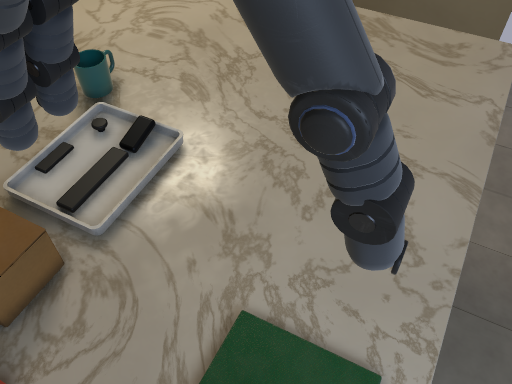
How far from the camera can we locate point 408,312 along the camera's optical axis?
79.1 centimetres

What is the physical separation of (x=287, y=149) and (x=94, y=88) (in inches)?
19.43

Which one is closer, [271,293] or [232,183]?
[271,293]

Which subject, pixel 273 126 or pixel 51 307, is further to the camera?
pixel 273 126

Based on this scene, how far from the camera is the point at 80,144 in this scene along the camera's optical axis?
104.9 centimetres

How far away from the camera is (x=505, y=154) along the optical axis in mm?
2305

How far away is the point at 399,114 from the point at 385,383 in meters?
0.641

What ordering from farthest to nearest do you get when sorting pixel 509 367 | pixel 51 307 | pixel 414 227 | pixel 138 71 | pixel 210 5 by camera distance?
pixel 509 367 > pixel 210 5 > pixel 138 71 > pixel 414 227 > pixel 51 307

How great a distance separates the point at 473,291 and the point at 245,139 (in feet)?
4.096

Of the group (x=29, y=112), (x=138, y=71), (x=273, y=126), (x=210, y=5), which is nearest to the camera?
(x=29, y=112)

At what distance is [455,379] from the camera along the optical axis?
5.257 feet

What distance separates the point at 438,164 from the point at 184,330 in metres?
0.632

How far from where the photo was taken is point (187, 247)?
87.7 centimetres

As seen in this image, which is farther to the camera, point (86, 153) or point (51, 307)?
point (86, 153)

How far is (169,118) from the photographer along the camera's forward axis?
3.660 ft

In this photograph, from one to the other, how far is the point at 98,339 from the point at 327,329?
14.61 inches

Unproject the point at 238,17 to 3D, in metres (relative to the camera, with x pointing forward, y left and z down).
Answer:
(1.415, 0.052, -0.523)

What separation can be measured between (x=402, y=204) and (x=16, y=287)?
75.4 centimetres

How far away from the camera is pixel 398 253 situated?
0.598 ft

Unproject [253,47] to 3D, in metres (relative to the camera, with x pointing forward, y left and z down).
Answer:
(1.310, 0.007, -0.401)

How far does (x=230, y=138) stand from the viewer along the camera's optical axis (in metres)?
1.070

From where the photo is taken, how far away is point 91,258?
86.2 centimetres

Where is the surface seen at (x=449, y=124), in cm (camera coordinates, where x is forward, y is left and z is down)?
(109.8, -45.0, -15.7)
